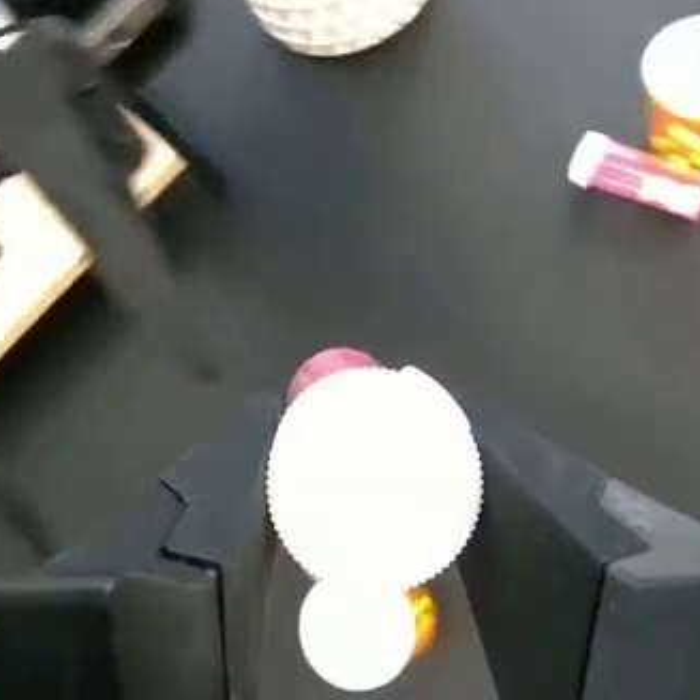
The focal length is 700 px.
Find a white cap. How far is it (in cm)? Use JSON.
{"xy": [371, 474], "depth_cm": 7.9}
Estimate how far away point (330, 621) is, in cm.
28.3
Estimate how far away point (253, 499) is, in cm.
7.6
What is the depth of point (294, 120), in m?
0.455
